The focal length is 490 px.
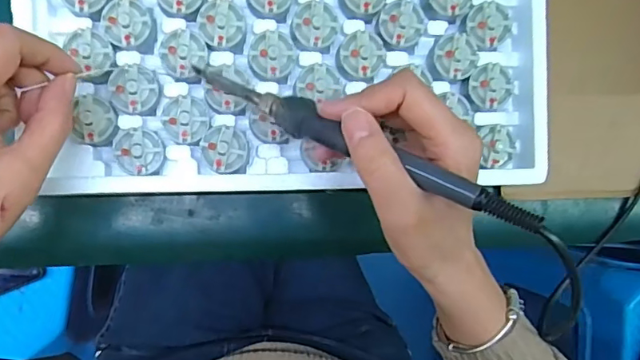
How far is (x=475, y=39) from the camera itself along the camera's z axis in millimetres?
349

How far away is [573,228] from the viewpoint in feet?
1.317

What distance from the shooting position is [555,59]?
1.396 feet

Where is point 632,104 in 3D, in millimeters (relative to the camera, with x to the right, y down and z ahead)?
(253, -61, 421)

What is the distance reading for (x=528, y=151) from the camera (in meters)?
0.350

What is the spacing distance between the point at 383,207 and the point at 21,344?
53.8cm

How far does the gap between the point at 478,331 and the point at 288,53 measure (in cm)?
21.4

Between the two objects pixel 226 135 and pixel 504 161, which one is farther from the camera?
pixel 504 161

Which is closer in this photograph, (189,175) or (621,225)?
(189,175)

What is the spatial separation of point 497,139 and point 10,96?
0.306m

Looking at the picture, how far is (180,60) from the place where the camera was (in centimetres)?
31.5

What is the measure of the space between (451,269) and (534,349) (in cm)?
7.8

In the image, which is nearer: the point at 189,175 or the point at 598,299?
the point at 189,175

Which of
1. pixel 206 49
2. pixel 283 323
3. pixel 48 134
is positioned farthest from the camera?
pixel 283 323

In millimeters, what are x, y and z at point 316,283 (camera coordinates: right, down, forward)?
(-5, 116, 539)

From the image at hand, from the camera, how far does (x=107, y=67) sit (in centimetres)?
31.4

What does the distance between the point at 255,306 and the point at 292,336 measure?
0.165 ft

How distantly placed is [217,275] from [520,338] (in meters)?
0.273

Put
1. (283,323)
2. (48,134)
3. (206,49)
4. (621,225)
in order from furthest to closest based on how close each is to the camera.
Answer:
(283,323) → (621,225) → (206,49) → (48,134)

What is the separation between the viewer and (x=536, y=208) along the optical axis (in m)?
0.396

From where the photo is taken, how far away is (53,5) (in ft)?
1.047

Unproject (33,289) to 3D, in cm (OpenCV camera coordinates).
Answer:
(-35.6, 13.5, 57.5)

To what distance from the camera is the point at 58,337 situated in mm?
576
